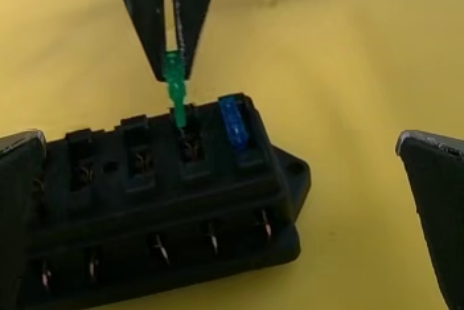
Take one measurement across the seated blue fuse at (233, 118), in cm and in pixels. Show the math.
True span ~ 1.6 cm
Edge pixels: (227, 97), (242, 150)
Span in the image = sqrt((242 - 227)**2 + (150 - 97)**2) = 55 px
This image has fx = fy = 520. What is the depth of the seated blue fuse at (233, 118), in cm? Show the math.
Distance = focal length * true span / span in the image = 520 * 1.6 / 55 = 15.1 cm
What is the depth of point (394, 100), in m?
0.183
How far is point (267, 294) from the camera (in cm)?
14.1
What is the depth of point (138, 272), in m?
0.143
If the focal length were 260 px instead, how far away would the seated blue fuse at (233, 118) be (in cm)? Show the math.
Distance = focal length * true span / span in the image = 260 * 1.6 / 55 = 7.6 cm
